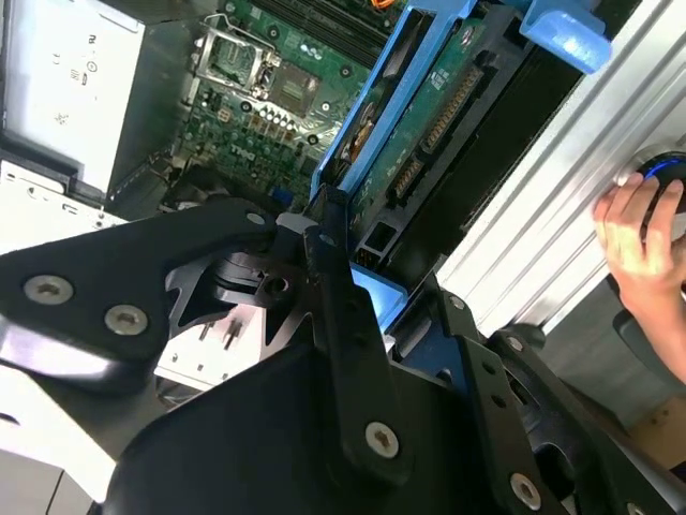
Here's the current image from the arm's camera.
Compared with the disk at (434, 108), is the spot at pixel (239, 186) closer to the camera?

No

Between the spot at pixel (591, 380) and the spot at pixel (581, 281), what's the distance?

Around 65.0 inches, point to point.

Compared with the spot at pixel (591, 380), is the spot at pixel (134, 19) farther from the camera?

No

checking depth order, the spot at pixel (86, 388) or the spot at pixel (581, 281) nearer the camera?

The nearer one is the spot at pixel (86, 388).

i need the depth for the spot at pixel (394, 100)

I'd estimate 5.5 inches.

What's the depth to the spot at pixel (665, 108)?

17.1 inches or so.

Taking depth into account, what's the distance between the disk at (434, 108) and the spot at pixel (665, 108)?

Straight line: 18.1 inches.

